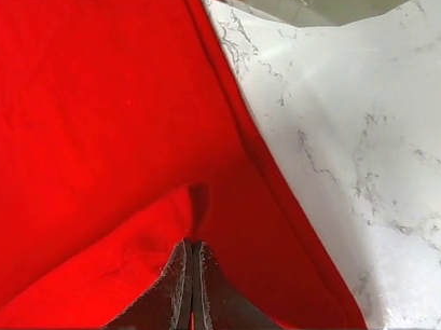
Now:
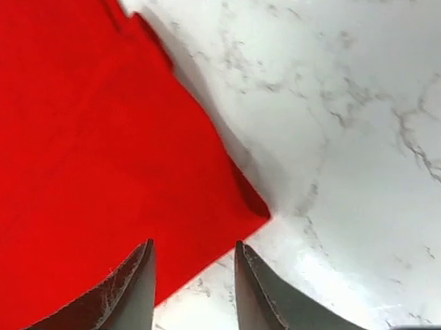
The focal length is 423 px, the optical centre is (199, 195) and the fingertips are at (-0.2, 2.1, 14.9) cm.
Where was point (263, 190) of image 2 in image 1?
[367, 313]
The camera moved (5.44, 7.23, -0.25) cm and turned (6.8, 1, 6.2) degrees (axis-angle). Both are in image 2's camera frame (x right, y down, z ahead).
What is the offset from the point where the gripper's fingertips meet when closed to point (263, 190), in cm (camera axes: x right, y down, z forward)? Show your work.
Same point in image 1: (367, 313)
Lens distortion: small
Without the rotation = (367, 313) rotated by (-6.8, -1, -6.2) degrees = (380, 349)
Shift in y = 349 - 190 = 159 px
Pixels from centre = 349 - 195 = 154 px
Depth = (focal length * move down - pixels from centre * move ahead) / shift = (423 * 7.23 - 154 * (-0.25)) / 159 = (3058.29 - (-38.5)) / 159 = 3096.79 / 159 = 19.5 cm
Right of the camera = (x - centre x) * depth / focal length = (263 - 199) * 19.5 / 423 = 3.0 cm
Down from the camera = (y - centre y) * depth / focal length = (190 - 195) * 19.5 / 423 = -0.2 cm
Offset = (right, down, depth) - fingertips = (3.0, -0.2, 19.5) - (-0.2, 2.1, 14.9) = (3.2, -2.3, 4.6) cm
If I closed now, would that point be between the fingertips? no
